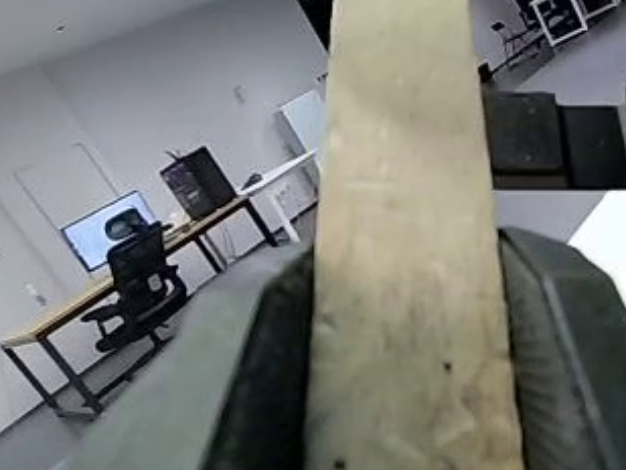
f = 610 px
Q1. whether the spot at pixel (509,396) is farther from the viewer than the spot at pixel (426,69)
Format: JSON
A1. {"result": false}

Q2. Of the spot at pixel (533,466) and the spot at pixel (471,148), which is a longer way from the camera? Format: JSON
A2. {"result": "spot at pixel (471,148)"}

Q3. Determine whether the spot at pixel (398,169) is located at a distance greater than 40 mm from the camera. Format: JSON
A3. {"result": true}

